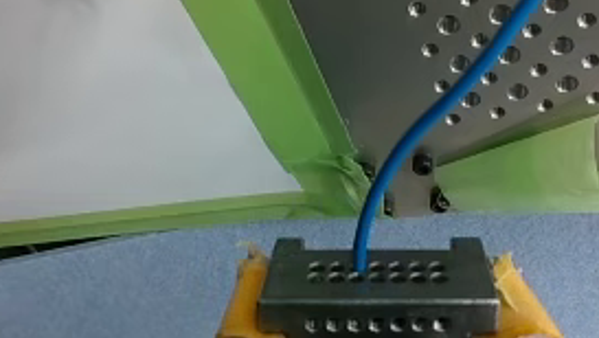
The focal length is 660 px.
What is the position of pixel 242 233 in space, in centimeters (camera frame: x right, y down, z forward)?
(-3.5, 4.0, 41.6)

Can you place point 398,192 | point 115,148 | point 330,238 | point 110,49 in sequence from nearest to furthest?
point 110,49, point 398,192, point 115,148, point 330,238

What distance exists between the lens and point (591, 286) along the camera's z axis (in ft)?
1.34

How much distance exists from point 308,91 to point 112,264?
0.717ft

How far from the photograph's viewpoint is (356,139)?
31.6cm

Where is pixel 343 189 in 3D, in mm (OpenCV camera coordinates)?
(23, 11, 349)

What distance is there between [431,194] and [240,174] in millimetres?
103

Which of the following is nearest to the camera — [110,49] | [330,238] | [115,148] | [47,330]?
[110,49]

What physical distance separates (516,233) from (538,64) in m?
0.15

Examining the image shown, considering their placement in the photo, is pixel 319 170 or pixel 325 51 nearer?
pixel 325 51

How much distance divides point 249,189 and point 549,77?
17.6 cm

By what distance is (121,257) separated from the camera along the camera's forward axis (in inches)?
17.48

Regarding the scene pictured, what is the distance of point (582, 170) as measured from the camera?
27.6 cm

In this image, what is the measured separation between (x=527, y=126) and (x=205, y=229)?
0.702 ft

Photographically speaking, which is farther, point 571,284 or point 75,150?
point 571,284

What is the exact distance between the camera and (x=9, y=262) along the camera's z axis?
47.0cm

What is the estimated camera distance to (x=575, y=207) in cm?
30.2

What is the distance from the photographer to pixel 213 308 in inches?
17.83

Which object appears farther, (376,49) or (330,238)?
(330,238)

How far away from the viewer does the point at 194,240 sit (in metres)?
0.43

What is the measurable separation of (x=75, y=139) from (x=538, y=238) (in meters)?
0.27

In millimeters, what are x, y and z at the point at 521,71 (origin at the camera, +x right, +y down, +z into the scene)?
(91, -40, 265)

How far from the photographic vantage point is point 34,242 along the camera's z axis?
46.4 centimetres
